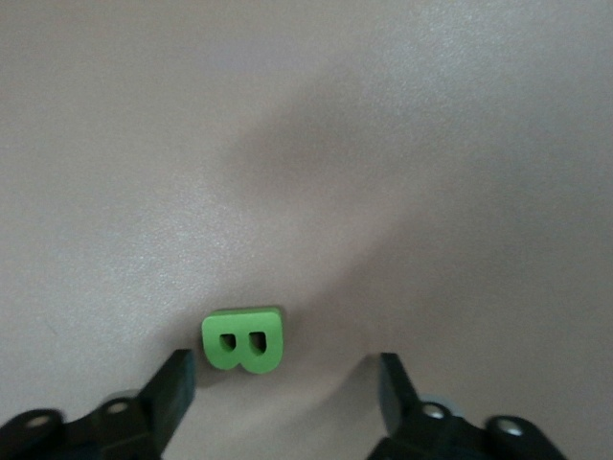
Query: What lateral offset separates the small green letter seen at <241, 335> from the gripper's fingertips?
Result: 0.6 inches to the left
